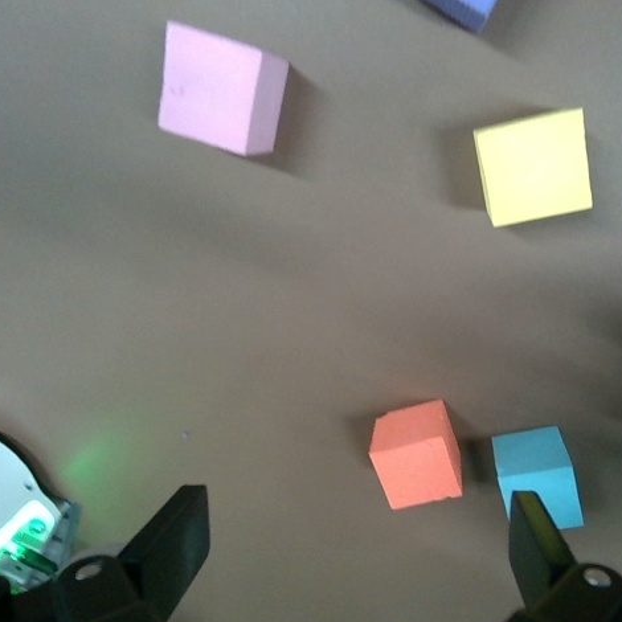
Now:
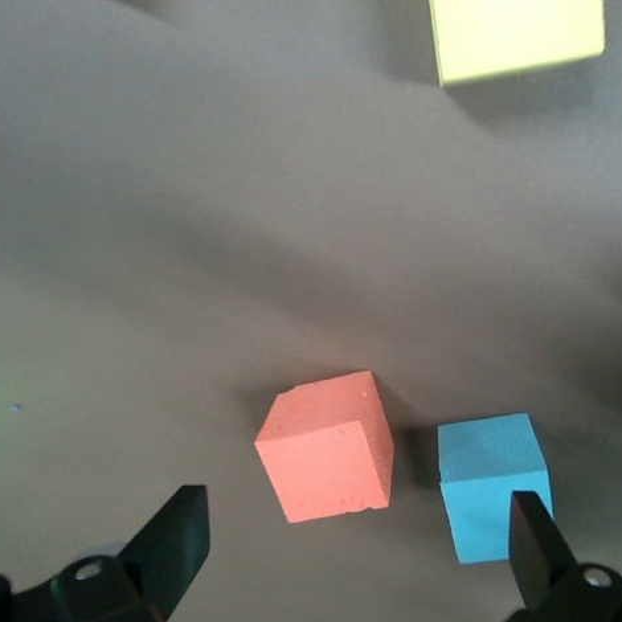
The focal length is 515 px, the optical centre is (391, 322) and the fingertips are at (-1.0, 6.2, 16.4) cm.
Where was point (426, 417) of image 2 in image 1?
[483, 431]
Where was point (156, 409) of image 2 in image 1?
[290, 432]
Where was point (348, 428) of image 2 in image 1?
[432, 441]
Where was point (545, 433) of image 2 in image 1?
[571, 439]
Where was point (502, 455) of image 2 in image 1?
[539, 457]
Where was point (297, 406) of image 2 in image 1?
[392, 427]
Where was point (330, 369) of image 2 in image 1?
[413, 399]
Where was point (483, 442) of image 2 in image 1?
[525, 447]
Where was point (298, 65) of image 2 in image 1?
[390, 203]
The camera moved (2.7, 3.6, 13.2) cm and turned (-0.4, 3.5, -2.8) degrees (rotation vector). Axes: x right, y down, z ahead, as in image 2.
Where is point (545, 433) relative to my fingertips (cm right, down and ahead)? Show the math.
Same point in image 1: (571, 439)
Lens distortion: small, but the parallax is too slight for a reliable depth
Depth ≈ 33.4 cm
Right of the camera = (x − centre x) × depth ÷ focal length = (545 − 391) × 33.4 ÷ 515 = 10.0 cm
Down from the camera = (y − centre y) × depth ÷ focal length = (433 − 322) × 33.4 ÷ 515 = 7.2 cm
From the fingertips = (right, down, depth) − fingertips = (10.0, 7.2, 33.4) − (-1.0, 6.2, 16.4) = (11.0, 1.0, 17.0) cm
Between the fingers? no
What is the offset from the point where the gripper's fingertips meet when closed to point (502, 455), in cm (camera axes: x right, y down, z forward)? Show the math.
Same point in image 1: (539, 457)
Lens distortion: small
Corrected for the turn = (539, 457) rotated by (0.4, -3.5, 2.8) degrees = (499, 457)
Disparity in x = 499 − 502 = -3 px, too small to triangulate
Depth ≈ 29.4 cm
Right of the camera = (x − centre x) × depth ÷ focal length = (502 − 391) × 29.4 ÷ 515 = 6.3 cm
Down from the camera = (y − centre y) × depth ÷ focal length = (455 − 322) × 29.4 ÷ 515 = 7.6 cm
From the fingertips = (right, down, depth) − fingertips = (6.3, 7.6, 29.4) − (-1.0, 6.2, 16.4) = (7.3, 1.4, 13.0) cm
Between the fingers? no
